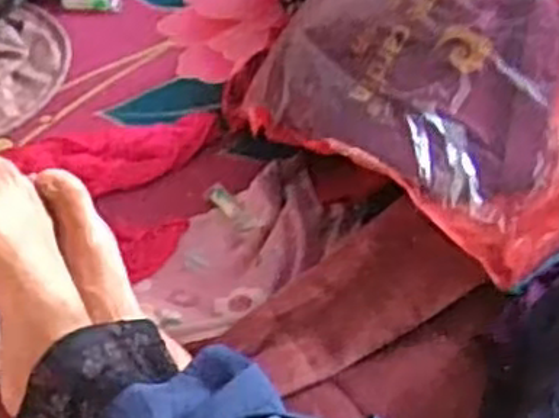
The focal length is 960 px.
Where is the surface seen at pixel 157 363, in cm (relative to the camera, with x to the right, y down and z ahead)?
(-8.5, 10.8, 66.9)

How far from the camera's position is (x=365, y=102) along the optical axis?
0.802m

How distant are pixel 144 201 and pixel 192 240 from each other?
0.082 meters

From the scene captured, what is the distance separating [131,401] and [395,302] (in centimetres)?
27.5

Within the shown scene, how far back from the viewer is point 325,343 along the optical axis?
0.773 meters

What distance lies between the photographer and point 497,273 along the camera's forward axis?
773 millimetres

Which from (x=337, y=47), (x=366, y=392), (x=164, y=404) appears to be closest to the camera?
(x=164, y=404)

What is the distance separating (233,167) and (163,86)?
169mm

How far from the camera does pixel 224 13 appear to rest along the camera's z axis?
115.1cm

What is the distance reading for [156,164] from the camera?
97.3 cm

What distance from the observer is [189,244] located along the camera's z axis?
0.884 metres

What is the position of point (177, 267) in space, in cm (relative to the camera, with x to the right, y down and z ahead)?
(-9.1, 5.3, 86.5)

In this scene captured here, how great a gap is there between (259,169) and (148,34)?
27.9 cm

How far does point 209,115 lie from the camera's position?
40.47 inches

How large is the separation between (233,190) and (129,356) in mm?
310

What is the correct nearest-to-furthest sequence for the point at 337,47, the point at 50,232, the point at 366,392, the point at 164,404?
the point at 164,404, the point at 50,232, the point at 366,392, the point at 337,47

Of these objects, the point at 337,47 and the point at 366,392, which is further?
the point at 337,47

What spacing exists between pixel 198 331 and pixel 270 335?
0.062 m

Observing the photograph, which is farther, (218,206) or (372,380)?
(218,206)

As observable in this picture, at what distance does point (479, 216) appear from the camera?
2.525 ft

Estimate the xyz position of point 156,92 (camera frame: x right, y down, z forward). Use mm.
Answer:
(-135, -127, 1069)

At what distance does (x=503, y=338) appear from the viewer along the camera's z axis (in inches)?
29.10

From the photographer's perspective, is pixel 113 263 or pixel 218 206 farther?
pixel 218 206
